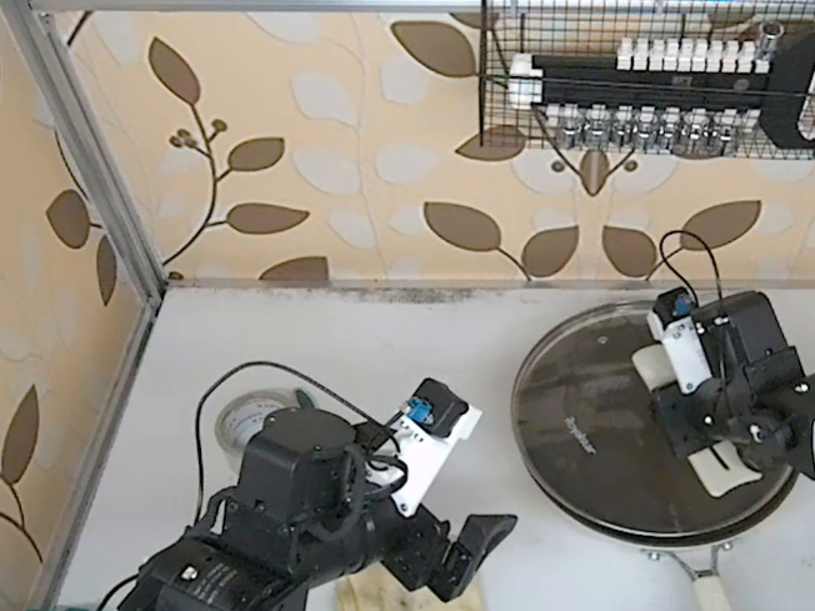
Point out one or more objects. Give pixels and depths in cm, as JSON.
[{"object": "black white tool in basket", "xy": [656, 89], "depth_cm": 84.7}]
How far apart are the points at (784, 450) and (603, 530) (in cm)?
26.5
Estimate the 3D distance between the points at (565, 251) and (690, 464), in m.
0.448
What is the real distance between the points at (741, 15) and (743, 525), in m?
0.515
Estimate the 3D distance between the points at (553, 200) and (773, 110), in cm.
35.6
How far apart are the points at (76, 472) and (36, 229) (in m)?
0.289
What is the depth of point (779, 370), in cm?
72.8
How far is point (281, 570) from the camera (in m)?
0.555
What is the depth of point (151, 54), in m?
1.010
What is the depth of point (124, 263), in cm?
121.0
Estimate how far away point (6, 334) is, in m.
0.930
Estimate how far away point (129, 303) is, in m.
1.239
